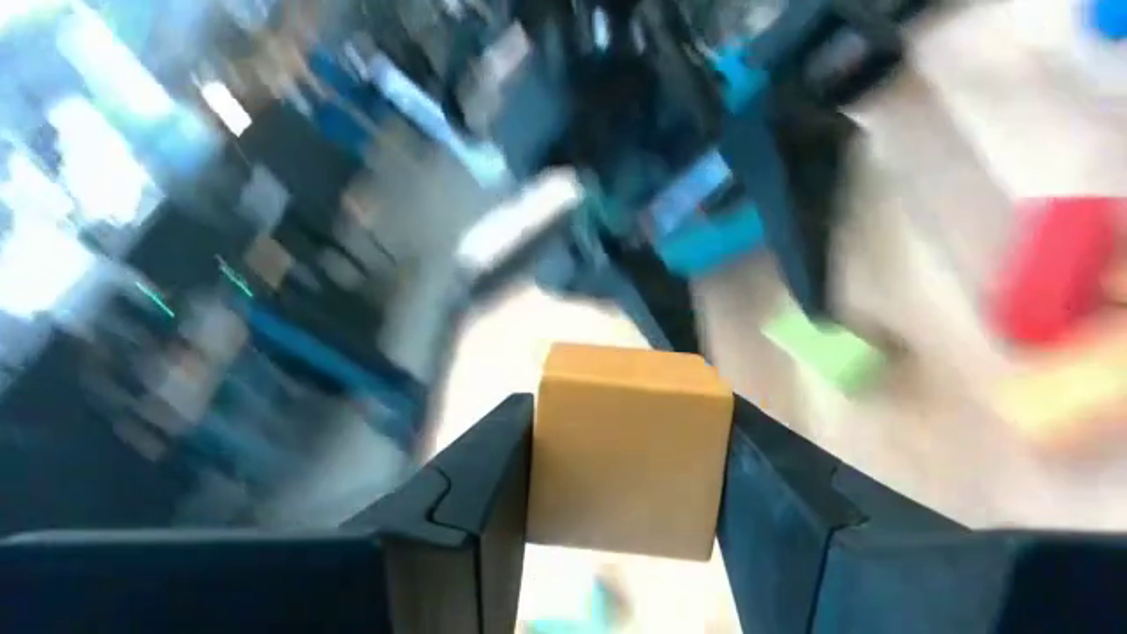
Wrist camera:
To place the tan block @ 631,428 at the red block @ 1059,261, which direction across the image would it travel, left or right? right
if the fingers only open to 0.07 m, is the tan block @ 631,428 too wide for them? (yes/no) no
Thinking about the red block @ 1059,261, would the tan block @ 631,428 need to go farther away from the camera or closer to the camera to end up in the same spot? farther
Down or up in the picture: which way must the red block @ 1059,261 go to end up at the tan block @ 631,428? down
